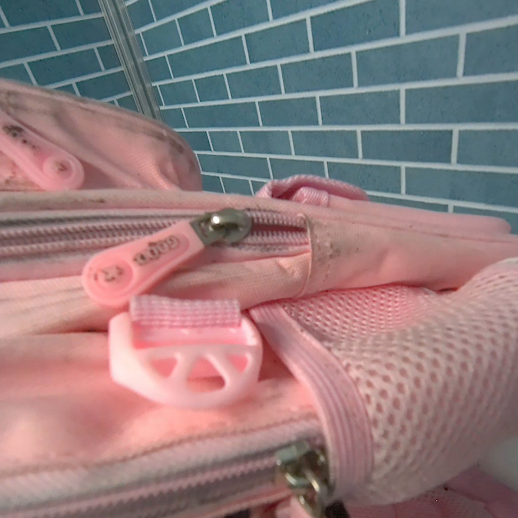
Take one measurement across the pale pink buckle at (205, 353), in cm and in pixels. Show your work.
True size ≈ 3.1 cm
Edge pixels: (109, 348), (262, 357)
Size in pixels = √((262 − 109)² + (357 − 348)²) = 153 px
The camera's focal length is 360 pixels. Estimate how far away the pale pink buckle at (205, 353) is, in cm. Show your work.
Distance = focal length × true size / size in pixels = 360 × 3.1 / 153 = 7.3 cm
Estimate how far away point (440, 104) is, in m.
0.397
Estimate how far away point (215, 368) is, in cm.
7.5
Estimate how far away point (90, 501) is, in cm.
6.3
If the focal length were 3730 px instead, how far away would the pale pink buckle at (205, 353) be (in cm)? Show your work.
Distance = focal length × true size / size in pixels = 3730 × 3.1 / 153 = 75.6 cm
